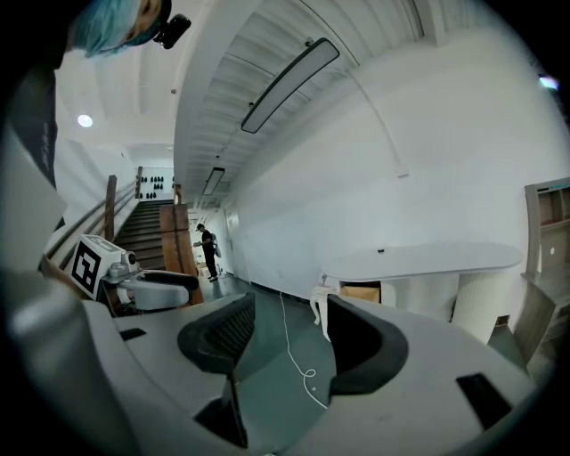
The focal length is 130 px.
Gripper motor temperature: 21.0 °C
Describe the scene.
A fisheye view shows a gripper with two dark, ribbed fingers pointing into a white-walled room with a greenish floor. A white table stands by the wall on the right, and a staircase rises on the left near a person dressed in dark clothes. Part of another person wearing a light blue head covering is visible at the top left.
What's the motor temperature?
21.0 °C
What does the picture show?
It shows a wide-angle view past a gripper's dark fingers into a white room with a staircase, a white table and people.
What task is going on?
Unclear; the gripper looks empty.
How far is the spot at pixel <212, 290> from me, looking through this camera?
2.660 meters
